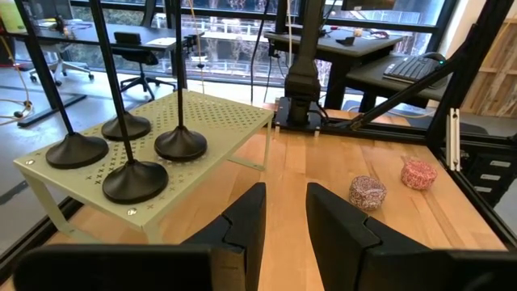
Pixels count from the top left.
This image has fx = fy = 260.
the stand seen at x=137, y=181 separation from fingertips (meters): 0.224
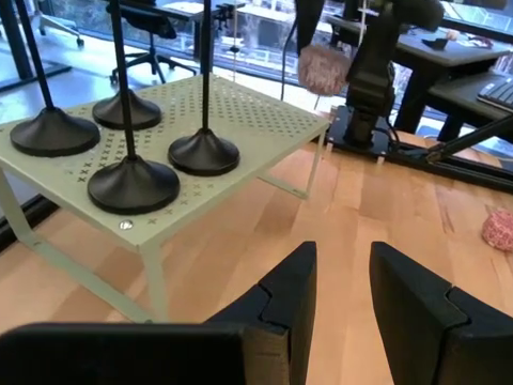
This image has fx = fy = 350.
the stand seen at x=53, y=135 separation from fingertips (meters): 0.316
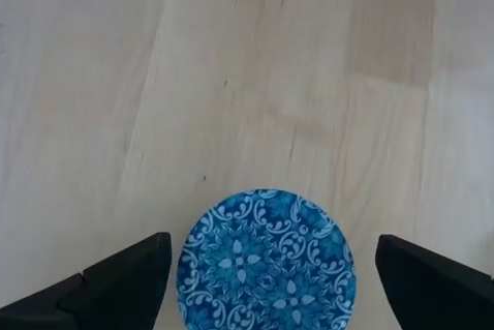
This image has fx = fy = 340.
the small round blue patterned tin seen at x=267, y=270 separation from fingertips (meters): 0.009
